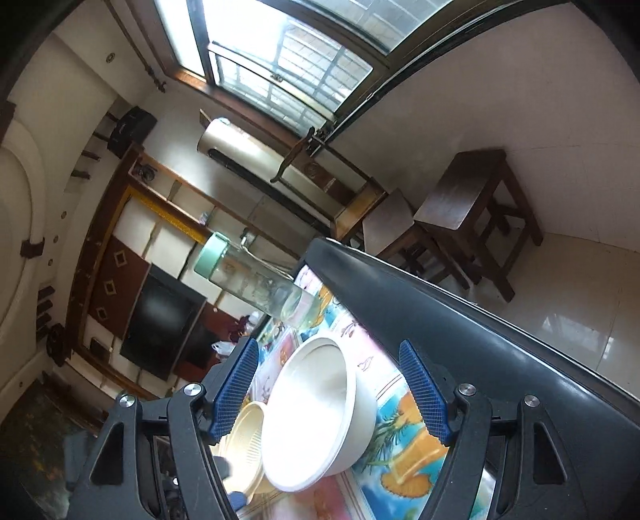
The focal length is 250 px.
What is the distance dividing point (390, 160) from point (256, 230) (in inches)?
56.45

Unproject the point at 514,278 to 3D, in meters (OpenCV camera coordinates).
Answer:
(0.756, 0.015, 0.777)

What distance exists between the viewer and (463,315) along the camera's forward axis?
0.561 feet

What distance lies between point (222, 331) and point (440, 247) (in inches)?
90.34

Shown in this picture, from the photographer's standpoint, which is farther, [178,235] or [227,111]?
[178,235]

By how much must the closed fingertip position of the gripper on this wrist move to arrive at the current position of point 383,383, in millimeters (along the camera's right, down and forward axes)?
(48, 58, 67)

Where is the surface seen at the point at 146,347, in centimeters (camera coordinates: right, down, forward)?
(-199.4, 80.3, 210.9)

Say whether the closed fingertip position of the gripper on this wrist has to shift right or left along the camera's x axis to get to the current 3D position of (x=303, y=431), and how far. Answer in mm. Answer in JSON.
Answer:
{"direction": "left", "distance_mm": 25}

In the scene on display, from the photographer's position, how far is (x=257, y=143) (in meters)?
1.76

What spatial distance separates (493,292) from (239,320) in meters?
2.31

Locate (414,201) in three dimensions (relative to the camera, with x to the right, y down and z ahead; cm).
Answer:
(52.8, -44.1, 136.4)

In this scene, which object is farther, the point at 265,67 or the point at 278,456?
the point at 265,67

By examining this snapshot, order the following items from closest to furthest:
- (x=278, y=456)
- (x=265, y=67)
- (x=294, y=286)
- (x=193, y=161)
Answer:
(x=278, y=456) → (x=294, y=286) → (x=265, y=67) → (x=193, y=161)

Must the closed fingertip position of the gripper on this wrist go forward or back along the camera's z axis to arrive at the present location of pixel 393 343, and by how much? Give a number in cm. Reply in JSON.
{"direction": "forward", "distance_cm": 8.4}

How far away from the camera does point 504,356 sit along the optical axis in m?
0.12

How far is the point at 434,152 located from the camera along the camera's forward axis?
882 mm

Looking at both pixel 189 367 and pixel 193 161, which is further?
pixel 189 367

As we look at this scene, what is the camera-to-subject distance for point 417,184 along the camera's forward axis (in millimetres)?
1200

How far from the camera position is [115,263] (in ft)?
6.35

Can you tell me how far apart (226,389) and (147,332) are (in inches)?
111.14

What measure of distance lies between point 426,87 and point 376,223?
2.345 feet

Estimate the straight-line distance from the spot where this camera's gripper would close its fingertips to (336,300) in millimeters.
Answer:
239

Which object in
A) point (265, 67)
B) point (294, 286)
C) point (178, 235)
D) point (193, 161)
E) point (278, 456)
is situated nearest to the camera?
point (278, 456)

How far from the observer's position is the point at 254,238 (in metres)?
2.22

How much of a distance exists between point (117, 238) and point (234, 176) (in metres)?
1.48

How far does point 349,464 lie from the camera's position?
146 mm

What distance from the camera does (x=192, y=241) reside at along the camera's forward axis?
2175 millimetres
